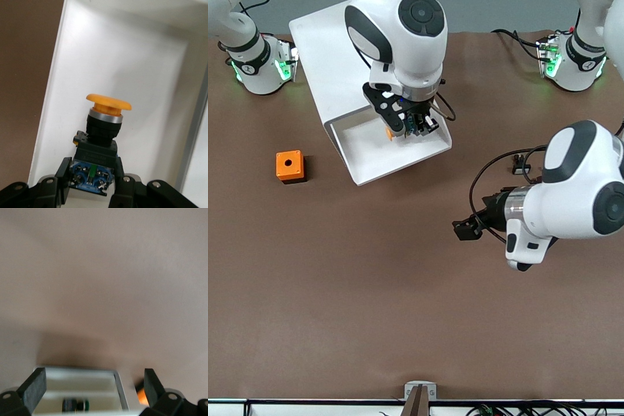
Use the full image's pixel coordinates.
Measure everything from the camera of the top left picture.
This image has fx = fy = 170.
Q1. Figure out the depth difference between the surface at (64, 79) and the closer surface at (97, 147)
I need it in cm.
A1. 9

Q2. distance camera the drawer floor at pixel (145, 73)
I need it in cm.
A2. 23

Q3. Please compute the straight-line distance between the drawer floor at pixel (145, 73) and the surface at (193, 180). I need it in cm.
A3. 14

